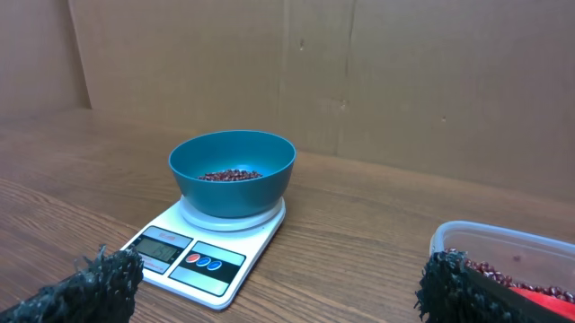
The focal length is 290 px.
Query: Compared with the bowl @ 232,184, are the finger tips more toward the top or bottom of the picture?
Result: Bottom.
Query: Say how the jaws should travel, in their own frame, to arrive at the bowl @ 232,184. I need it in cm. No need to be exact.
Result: Left 6 centimeters, down 9 centimeters and forward 21 centimeters.
